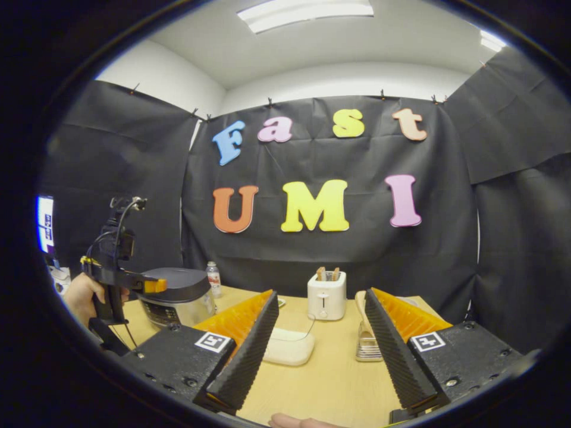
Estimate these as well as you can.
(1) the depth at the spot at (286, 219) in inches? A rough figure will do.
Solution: The distance between the camera and the spot at (286, 219) comes out to 40 inches.
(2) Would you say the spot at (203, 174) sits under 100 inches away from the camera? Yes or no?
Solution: Yes.
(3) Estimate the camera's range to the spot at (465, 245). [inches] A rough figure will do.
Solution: From the look of it, the spot at (465, 245) is 25 inches from the camera.
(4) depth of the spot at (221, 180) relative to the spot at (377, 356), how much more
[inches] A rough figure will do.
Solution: Compared with the spot at (377, 356), the spot at (221, 180) is farther from the lens by 34 inches.
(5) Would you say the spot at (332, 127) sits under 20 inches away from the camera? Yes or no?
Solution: No.
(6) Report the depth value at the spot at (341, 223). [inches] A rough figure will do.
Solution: Relative to the camera, the spot at (341, 223) sits at a depth of 37 inches.
